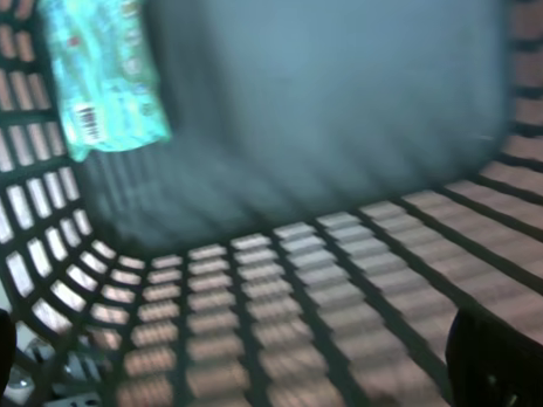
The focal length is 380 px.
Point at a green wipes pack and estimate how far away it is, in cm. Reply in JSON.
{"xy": [114, 118], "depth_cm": 28.4}
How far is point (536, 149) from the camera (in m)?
0.28
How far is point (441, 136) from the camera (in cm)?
31.7
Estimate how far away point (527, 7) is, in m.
0.27
